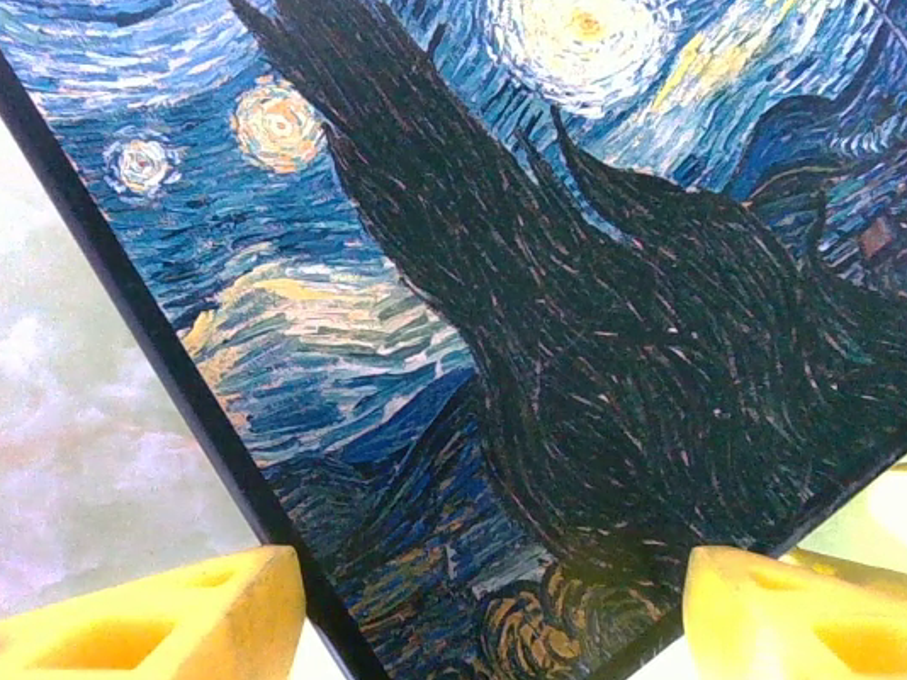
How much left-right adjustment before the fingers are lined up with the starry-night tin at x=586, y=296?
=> right by 1.5 cm
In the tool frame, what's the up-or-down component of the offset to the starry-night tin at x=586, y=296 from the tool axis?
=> up by 2.6 cm
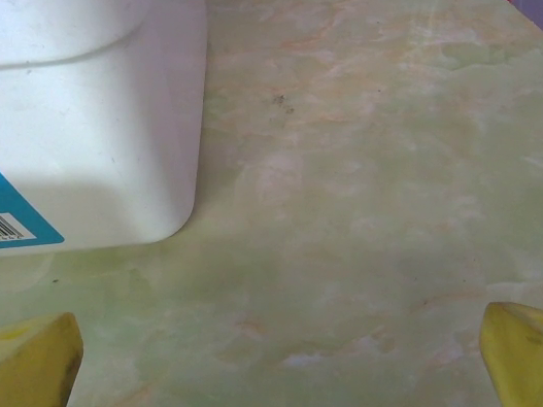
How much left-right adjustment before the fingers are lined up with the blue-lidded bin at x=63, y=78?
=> left by 5.3 cm
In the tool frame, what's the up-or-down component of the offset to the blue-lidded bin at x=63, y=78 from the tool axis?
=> up by 5.2 cm
